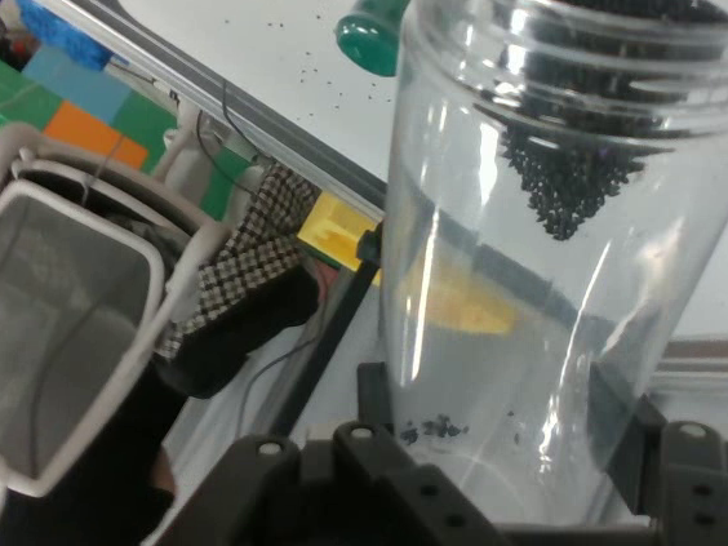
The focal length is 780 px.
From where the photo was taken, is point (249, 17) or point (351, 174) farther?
point (351, 174)

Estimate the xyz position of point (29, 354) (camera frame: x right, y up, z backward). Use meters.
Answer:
(-0.577, -0.140, -1.356)

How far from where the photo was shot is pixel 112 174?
1537 millimetres

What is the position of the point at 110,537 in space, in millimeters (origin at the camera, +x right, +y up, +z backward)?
(-450, -471, -1406)

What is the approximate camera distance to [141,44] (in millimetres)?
845

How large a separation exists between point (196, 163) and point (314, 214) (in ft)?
2.44

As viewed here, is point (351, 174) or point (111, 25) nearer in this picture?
point (111, 25)

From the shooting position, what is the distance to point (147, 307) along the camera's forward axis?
1470 mm

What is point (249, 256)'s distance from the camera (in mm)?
1492

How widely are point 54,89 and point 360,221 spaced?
6.068 ft

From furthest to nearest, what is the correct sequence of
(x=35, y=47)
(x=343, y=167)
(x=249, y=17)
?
(x=35, y=47), (x=343, y=167), (x=249, y=17)

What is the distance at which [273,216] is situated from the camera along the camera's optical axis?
60.45 inches

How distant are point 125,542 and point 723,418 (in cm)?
104.1

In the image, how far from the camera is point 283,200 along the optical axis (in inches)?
61.43

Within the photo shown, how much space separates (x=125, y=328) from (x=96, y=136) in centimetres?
128.8

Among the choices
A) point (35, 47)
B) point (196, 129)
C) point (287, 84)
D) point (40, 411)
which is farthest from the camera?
point (35, 47)

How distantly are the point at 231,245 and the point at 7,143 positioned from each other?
0.48m

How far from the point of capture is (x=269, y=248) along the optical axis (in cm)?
152.0

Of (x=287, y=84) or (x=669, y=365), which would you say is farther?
(x=669, y=365)

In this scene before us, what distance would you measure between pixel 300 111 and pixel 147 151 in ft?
6.68

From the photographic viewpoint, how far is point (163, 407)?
5.034 feet

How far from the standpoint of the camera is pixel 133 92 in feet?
8.48

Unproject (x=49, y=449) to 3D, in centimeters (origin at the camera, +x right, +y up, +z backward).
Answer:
(-51.2, -28.9, -128.7)
